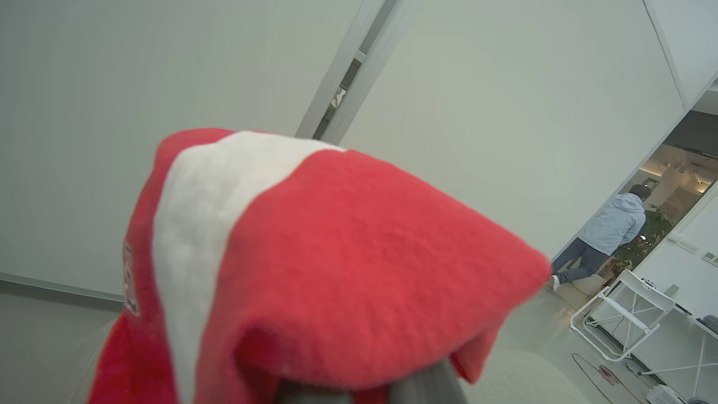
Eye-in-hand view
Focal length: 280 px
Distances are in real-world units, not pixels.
Straight-line distance, the spot at (131, 147) to the spot at (82, 124): 2.9 inches.
From the lens, the spot at (196, 17) is about 15.9 inches away.
The camera is separated from the spot at (82, 124) by 16.7 inches.
The spot at (578, 201) appears at a camera distance of 35.3 inches.
Looking through the camera, the spot at (493, 139) is about 26.5 inches away.
The estimated depth of the spot at (444, 62) from the camera is 21.5 inches.
